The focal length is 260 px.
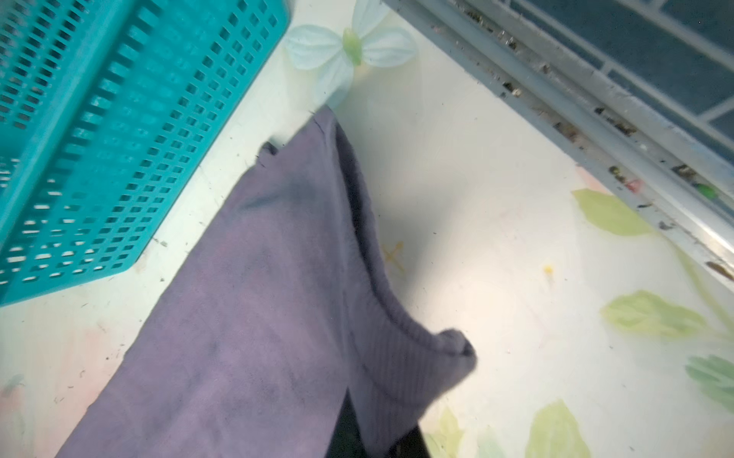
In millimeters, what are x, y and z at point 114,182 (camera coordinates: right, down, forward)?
(-186, -38, 185)

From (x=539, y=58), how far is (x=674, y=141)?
0.107 meters

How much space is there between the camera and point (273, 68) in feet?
0.732

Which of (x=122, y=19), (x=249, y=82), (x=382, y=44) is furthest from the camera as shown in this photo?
(x=249, y=82)

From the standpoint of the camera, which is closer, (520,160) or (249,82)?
(520,160)

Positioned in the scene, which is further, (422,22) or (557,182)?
(422,22)

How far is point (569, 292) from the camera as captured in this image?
5.89 inches

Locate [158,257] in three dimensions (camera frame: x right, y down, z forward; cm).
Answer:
(-21.0, 1.8, 25.3)

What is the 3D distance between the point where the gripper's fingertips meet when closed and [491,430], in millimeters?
114

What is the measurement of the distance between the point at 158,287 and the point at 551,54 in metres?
0.396

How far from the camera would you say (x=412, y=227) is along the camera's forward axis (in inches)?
7.07

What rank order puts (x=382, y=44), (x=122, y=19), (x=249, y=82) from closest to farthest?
(x=122, y=19) → (x=382, y=44) → (x=249, y=82)

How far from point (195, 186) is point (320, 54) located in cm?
16.0

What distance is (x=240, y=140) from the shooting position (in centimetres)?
22.9

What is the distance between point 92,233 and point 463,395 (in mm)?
291

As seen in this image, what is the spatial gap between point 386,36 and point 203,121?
0.520 feet

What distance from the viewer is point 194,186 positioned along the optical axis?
24.3cm

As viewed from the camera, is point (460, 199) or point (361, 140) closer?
point (460, 199)

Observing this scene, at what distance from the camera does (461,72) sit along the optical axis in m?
0.177

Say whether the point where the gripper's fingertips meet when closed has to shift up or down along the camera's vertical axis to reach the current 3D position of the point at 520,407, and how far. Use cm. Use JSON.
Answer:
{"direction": "down", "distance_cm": 4.4}

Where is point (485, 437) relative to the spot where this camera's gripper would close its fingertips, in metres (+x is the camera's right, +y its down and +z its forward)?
(0.071, 0.064, 0.064)

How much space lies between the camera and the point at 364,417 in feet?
0.233

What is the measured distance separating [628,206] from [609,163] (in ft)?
0.123

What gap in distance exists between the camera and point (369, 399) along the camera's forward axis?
0.072 m

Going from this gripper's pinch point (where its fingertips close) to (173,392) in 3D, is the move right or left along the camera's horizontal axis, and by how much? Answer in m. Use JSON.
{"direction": "left", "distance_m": 0.158}

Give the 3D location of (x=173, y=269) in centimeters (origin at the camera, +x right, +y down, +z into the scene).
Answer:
(-19.0, 2.8, 24.5)

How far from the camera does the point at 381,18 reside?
0.196m
